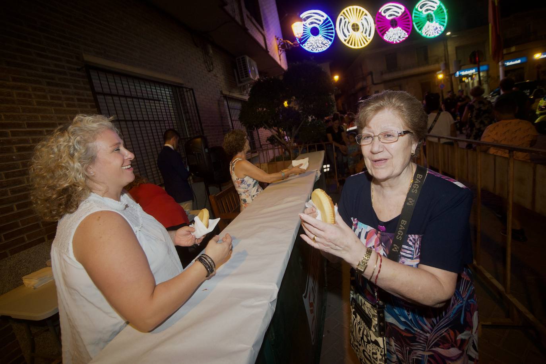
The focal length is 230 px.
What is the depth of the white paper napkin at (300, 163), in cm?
398.4
